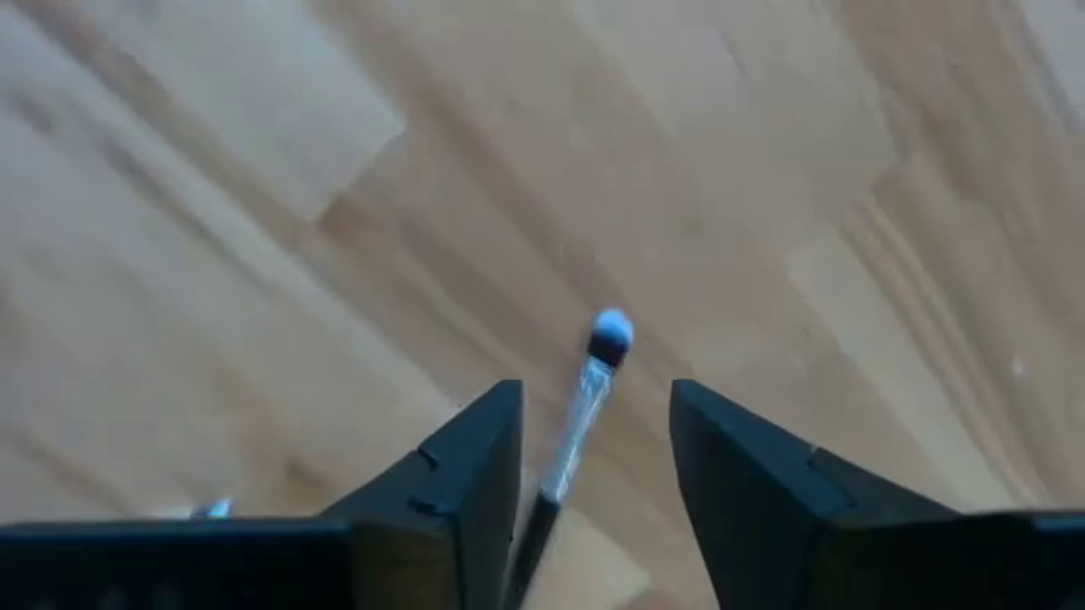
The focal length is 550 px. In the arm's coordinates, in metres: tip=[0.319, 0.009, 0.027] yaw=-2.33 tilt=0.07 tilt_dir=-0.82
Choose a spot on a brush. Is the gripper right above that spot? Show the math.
Brush: at (584, 399)
Spot straight below the gripper: (590, 342)
Offset right in the image ≈ -0.002 m
Offset up in the image ≈ -0.016 m
Image right, in the arm's axes = (cos(yaw), sin(yaw)) = (cos(-2.33), sin(-2.33)) = (-0.688, -0.725)
Image up, in the arm's axes = (-sin(yaw), cos(yaw)) = (0.725, -0.688)
Move = offset right × image right + offset up × image up = -0.002 × (-0.688, -0.725) + (-0.016) × (0.725, -0.688) = (-0.010, 0.012) m
Target = tip + move = (0.319, 0.009) + (-0.010, 0.012) = (0.309, 0.021) m
Distance to move = √((-0.010)² + 0.012²) = 0.016 m
Lined up (within 0.02 m)? 0.016 < 0.02, so yes
